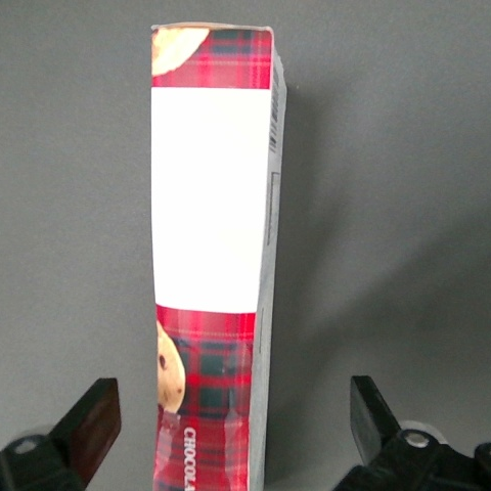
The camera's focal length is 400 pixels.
Wrist camera up/down from the gripper axis toward the box seen at x=208, y=205	Up
the box seen at x=208, y=205 sideways correction	Left by 0.6 centimeters
viewer distance to the box seen at x=208, y=205	13.3 centimeters
